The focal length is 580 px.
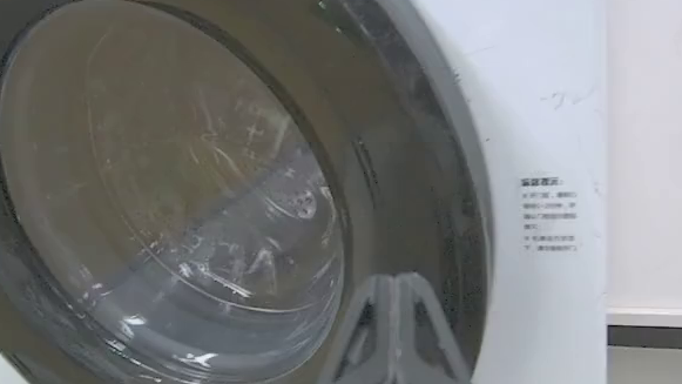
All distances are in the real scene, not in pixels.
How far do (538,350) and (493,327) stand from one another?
3.3 cm

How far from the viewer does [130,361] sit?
51.0 centimetres

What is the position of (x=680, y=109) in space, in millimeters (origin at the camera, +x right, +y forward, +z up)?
(449, 738, 110)

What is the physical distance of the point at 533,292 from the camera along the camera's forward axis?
0.344 meters

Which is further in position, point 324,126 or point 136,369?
point 136,369

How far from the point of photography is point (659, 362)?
83.6 centimetres

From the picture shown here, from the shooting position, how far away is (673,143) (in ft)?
2.476

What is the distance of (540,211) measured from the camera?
1.063ft

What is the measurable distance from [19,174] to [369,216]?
0.331 meters

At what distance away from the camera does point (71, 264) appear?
1.721 ft

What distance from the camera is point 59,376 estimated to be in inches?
20.44

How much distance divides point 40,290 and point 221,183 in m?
0.204

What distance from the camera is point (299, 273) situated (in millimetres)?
452

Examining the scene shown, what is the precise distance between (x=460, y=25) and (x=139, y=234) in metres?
0.344

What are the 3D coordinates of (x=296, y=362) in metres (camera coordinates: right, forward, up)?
(-0.035, 0.446, -0.135)

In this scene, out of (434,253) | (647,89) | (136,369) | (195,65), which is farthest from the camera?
(647,89)

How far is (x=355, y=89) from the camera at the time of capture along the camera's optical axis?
29.5 centimetres

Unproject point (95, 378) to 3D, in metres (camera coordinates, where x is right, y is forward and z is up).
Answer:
(-0.218, 0.509, -0.167)

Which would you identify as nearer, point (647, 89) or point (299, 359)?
point (299, 359)

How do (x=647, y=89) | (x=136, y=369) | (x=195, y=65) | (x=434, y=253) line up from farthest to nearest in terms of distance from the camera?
(x=647, y=89)
(x=136, y=369)
(x=195, y=65)
(x=434, y=253)

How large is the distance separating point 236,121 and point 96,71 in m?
0.118

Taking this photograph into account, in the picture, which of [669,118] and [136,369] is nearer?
[136,369]

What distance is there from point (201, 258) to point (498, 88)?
30.1cm
